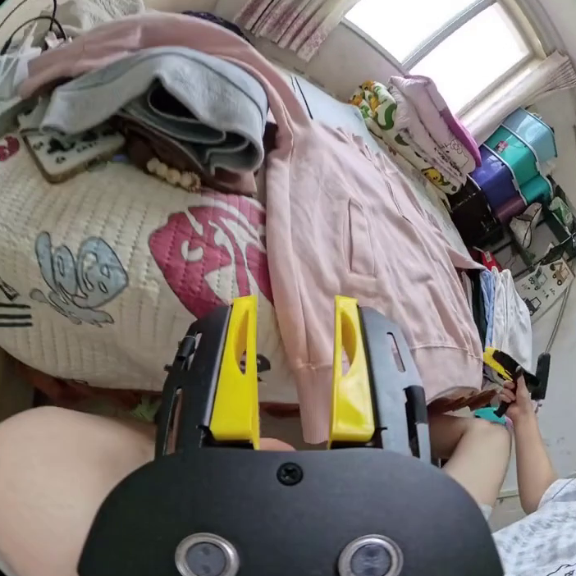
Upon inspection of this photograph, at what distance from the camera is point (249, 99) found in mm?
219

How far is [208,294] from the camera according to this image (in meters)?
0.204

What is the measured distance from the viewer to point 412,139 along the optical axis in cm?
125.8

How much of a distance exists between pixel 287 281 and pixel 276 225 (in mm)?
80

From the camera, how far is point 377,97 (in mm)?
1252

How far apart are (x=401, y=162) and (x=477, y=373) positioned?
145.3 cm

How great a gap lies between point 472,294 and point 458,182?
1296 mm

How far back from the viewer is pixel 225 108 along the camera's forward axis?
0.649 feet

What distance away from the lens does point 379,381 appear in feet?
0.243

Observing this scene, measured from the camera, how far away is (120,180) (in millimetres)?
188

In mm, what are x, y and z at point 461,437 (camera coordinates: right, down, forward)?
(522, 450, 484)

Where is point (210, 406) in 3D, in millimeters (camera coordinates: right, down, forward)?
(-26, 38, 67)

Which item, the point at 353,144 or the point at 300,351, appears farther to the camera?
the point at 353,144

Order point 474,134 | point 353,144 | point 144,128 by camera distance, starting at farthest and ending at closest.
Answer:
point 474,134 > point 353,144 > point 144,128

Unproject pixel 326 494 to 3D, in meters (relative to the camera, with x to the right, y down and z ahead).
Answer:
(0.009, 0.048, 0.041)

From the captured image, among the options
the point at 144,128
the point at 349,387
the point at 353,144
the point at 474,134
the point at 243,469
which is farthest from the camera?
the point at 474,134

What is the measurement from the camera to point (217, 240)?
22.6 cm

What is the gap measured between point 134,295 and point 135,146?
181 millimetres

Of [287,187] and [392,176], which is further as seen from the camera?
[392,176]

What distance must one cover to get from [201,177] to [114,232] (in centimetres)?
13.0

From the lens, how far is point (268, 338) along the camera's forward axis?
0.235m

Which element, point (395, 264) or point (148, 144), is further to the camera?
point (395, 264)

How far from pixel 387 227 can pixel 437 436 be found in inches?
27.34
